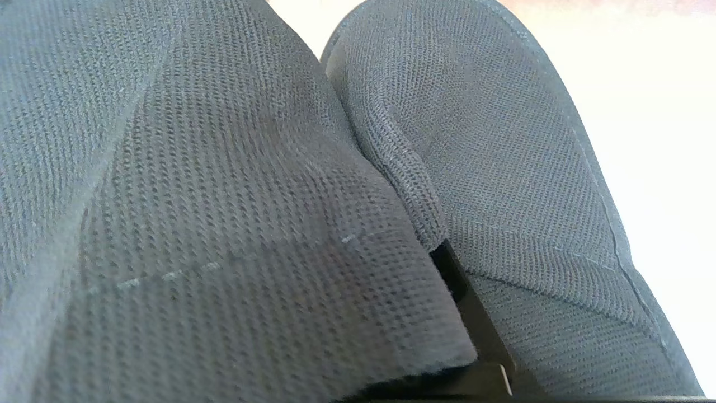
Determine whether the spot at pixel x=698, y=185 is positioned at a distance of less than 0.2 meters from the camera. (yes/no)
No
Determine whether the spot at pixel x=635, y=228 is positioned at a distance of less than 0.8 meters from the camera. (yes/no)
Yes
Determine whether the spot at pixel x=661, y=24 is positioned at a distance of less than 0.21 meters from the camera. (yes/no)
No
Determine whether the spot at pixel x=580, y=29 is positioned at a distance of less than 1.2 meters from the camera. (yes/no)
Yes
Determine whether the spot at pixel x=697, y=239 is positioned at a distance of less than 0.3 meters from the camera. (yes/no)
No
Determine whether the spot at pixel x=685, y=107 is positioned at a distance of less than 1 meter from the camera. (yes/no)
Yes
